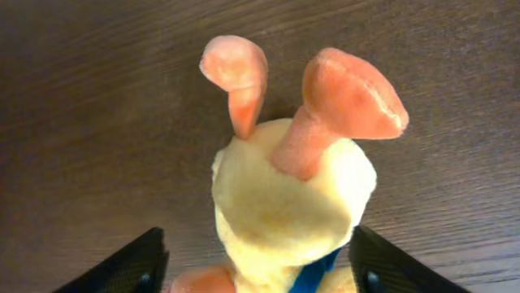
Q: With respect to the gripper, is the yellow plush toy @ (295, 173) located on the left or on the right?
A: Right
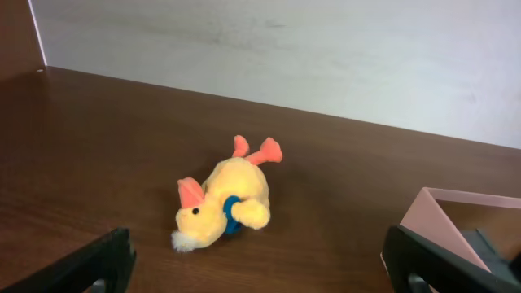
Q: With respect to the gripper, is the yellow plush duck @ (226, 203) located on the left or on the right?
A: Left
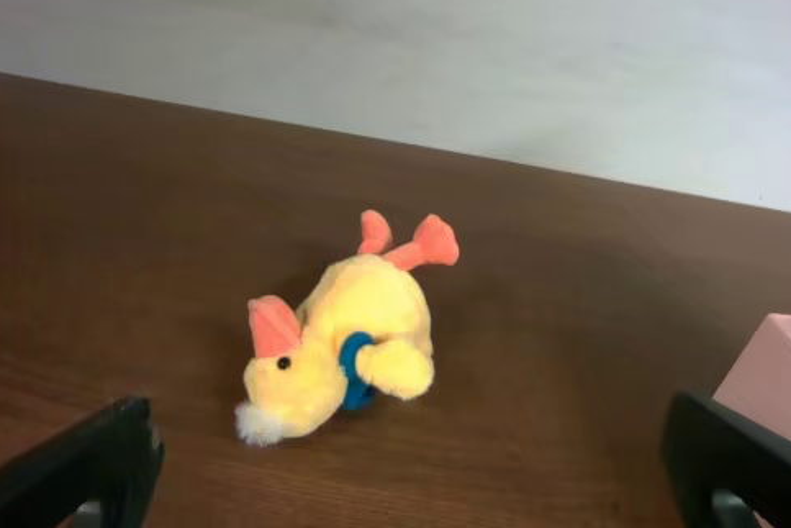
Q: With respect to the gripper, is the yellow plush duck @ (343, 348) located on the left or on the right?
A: Left
